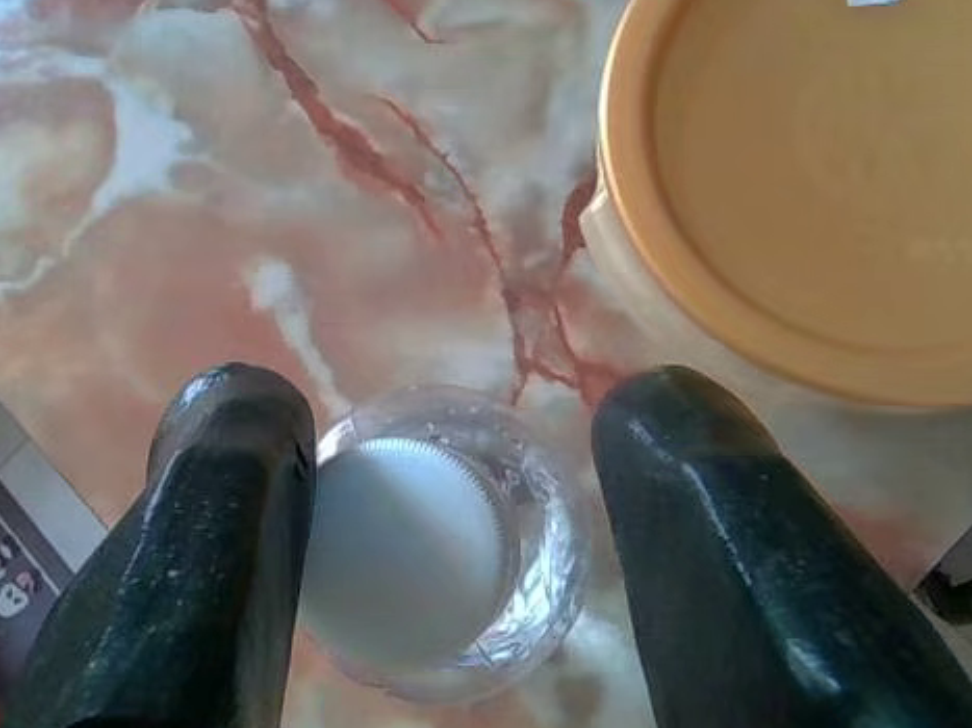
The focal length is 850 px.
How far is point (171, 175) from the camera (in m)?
0.27
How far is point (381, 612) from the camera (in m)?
0.10
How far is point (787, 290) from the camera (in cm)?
17.8
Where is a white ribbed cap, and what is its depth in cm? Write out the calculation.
Pixel: (406, 548)
Opposite edges: (392, 673), (423, 442)
Size in the image = √((423 − 392)² + (673 − 442)²) = 233 px
True size ≈ 2.7 cm
Depth = focal length × true size ÷ size in the image = 850 × 2.7 ÷ 233 = 9.8 cm
